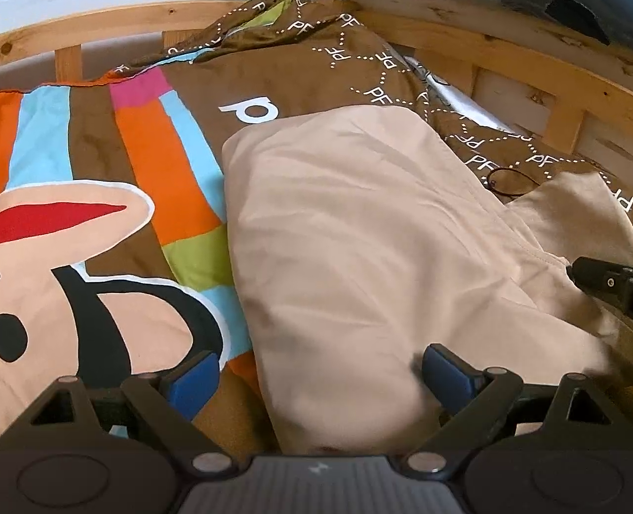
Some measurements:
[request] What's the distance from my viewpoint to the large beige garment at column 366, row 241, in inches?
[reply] 7.5 inches
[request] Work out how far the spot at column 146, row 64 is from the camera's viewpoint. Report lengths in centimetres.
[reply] 50.5 centimetres
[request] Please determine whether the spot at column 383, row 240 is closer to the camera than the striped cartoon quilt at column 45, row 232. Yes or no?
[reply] Yes
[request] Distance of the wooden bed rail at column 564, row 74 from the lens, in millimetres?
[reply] 364 millimetres
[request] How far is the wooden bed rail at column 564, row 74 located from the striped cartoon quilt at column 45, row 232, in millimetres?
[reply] 625 millimetres
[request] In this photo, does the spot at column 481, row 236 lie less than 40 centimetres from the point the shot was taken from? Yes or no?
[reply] Yes
